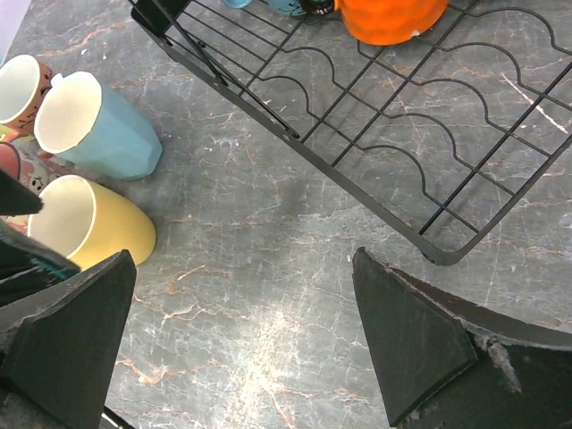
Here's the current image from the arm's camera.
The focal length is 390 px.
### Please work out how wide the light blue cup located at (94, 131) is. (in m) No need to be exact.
0.08 meters

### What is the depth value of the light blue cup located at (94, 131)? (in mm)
339 millimeters

